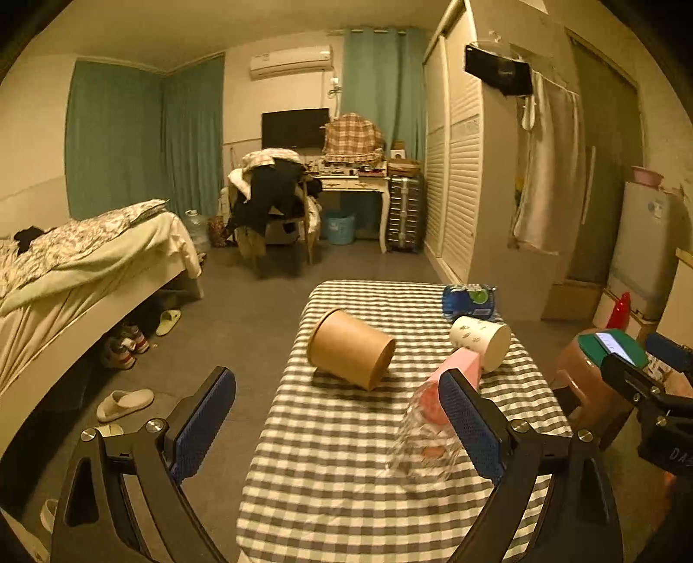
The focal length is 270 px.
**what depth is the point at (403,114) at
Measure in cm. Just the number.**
213.8

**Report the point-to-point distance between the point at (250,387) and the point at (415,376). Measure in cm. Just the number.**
79.9

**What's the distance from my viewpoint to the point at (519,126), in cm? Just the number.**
87.4

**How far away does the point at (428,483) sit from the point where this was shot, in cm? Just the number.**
19.8

